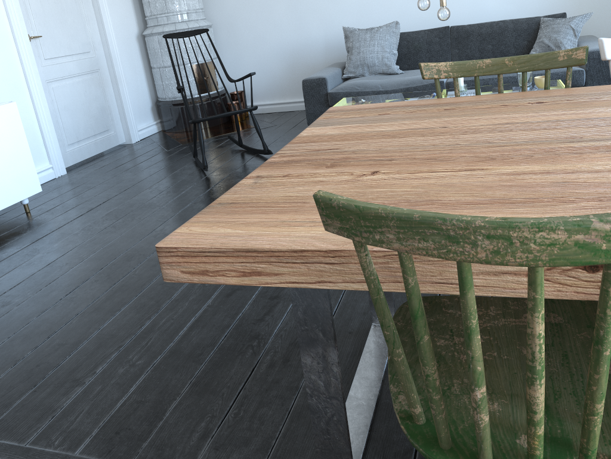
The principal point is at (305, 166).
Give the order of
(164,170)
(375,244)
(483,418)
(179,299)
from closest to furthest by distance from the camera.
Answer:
(375,244) < (483,418) < (179,299) < (164,170)

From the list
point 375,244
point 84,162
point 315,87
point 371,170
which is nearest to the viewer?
point 375,244

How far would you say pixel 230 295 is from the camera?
6.81ft

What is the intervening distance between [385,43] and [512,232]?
4.33 metres

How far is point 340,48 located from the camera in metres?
5.41

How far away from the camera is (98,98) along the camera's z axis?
4946 millimetres

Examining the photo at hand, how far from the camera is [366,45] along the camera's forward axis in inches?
183

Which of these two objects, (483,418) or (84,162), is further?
(84,162)

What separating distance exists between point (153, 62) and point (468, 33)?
3113 mm

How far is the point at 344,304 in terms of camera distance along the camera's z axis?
74.8 inches

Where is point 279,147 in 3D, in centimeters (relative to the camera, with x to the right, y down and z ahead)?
(-21, -16, 428)

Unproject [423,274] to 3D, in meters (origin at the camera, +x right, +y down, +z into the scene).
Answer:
(0.15, 0.14, 0.67)

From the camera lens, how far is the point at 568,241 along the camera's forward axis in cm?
48

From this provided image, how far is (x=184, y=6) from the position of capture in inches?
207

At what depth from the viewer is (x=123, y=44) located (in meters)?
5.24

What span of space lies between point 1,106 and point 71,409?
2.36 metres

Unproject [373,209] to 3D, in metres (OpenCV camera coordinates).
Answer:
(0.07, 0.05, 0.56)

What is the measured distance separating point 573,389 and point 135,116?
5140 millimetres

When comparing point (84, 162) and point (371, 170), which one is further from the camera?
point (84, 162)

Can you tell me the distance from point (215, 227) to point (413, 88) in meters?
3.51

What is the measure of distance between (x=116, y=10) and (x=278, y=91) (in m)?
1.82

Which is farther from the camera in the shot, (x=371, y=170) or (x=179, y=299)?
(x=179, y=299)

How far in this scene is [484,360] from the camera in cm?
86
